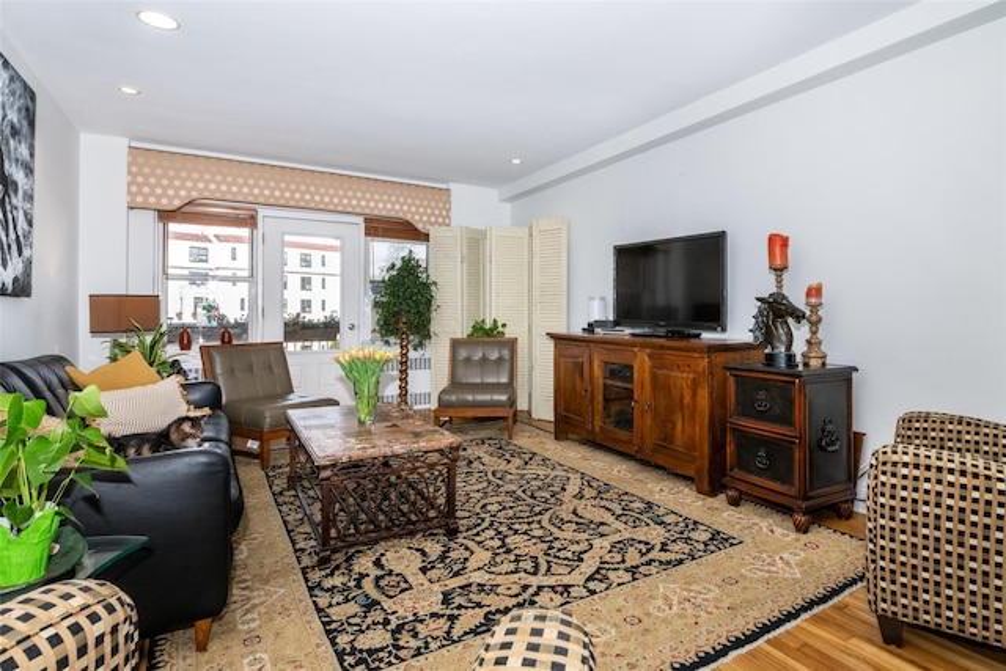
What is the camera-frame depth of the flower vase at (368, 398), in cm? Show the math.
Edge pixels: (366, 378), (366, 424)
Actual size across the line of sight ≈ 26.5 cm
Size in pixels = 424 − 378 = 46 px
Focal length ≈ 510 px
Depth = focal length × actual size ÷ size in pixels = 510 × 26.5 ÷ 46 = 293.8 cm
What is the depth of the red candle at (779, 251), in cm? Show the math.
Edge pixels: (777, 232), (777, 269)
Actual size across the line of sight ≈ 21.6 cm
Size in pixels = 269 − 232 = 37 px
Depth = focal length × actual size ÷ size in pixels = 510 × 21.6 ÷ 37 = 297.7 cm
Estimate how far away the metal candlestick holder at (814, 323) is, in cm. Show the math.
Edge pixels: (814, 291), (813, 368)
Actual size across the line of sight ≈ 42.7 cm
Size in pixels = √((814 − 813)² + (368 − 291)²) = 77 px
Depth = focal length × actual size ÷ size in pixels = 510 × 42.7 ÷ 77 = 282.8 cm
